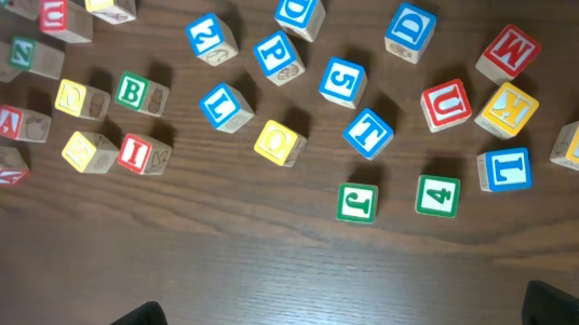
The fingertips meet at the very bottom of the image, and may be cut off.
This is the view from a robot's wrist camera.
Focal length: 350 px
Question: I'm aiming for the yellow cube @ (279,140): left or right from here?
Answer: Left.

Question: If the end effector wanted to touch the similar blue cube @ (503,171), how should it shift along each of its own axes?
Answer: Right 5 inches / down 1 inch / forward 7 inches.

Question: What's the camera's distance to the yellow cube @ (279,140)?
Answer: About 12 inches.

